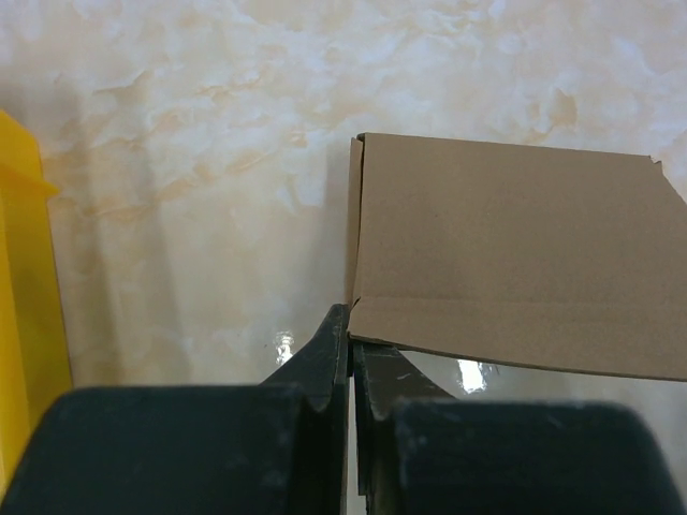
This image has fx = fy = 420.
I'd like to know the distance between pixel (454, 366) and pixel (58, 38).
(A) 4.5 inches
(B) 20.7 inches
(C) 9.6 inches
(D) 2.1 inches
C
How far does the camera sit from pixel (283, 123)?
(A) 17.2 inches
(B) 81.3 inches
(C) 7.9 inches
(D) 37.4 inches
C
What's the 3D distance pixel (256, 166) to pixel (92, 296)?
(A) 3.6 inches
(B) 2.3 inches
(C) 5.6 inches
A
Estimate the distance from the camera to pixel (454, 366).
(A) 25.2 inches
(B) 13.5 inches
(C) 7.2 inches
C
Is it more than 5 inches from the camera to pixel (256, 166)?
(A) Yes
(B) No
A
